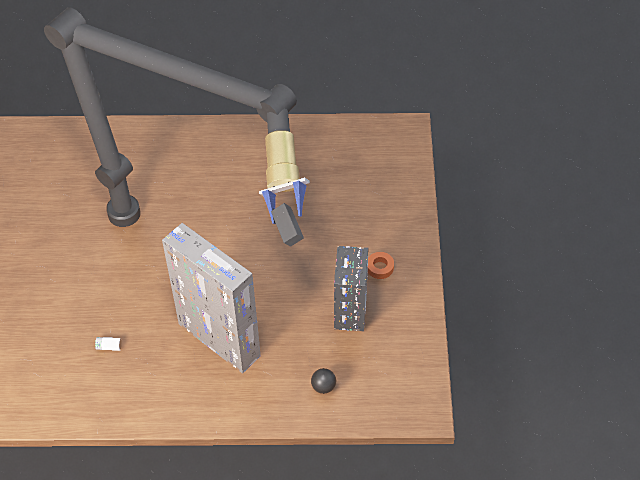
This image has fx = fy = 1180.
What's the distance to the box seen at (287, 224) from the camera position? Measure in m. 2.24 m.
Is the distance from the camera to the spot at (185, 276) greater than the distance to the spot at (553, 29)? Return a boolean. False
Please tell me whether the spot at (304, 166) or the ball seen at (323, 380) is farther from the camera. The spot at (304, 166).
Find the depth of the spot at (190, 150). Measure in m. 2.80 m.
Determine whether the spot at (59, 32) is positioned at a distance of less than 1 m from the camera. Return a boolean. False
